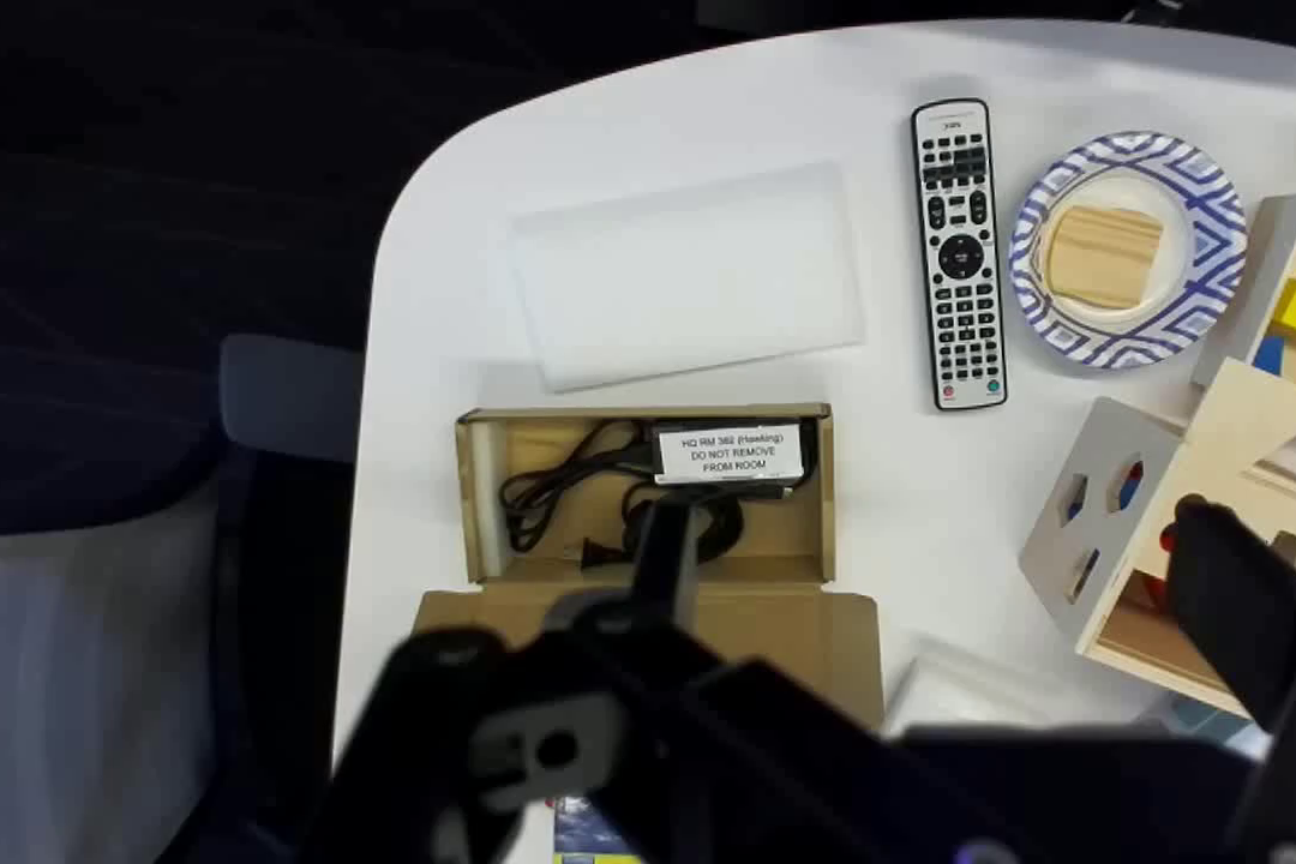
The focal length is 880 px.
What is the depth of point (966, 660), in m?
0.676
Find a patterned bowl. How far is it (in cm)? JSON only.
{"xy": [1224, 247], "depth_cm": 57.1}
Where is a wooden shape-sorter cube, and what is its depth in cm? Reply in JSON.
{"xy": [1235, 415], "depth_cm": 49.7}
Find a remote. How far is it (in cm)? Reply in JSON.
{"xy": [961, 258], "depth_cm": 59.0}
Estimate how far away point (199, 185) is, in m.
1.449
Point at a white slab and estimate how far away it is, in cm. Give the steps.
Location: (690, 277)
Opposite edges: (510, 309), (853, 251)
Size in pixels = sqrt((853 - 510)^2 + (309 - 251)^2) = 348 px
Actual size: about 24.8 cm
Distance from the camera = focal length * actual size / size in pixels = 880 * 24.8 / 348 = 62.7 cm
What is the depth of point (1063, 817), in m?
0.085
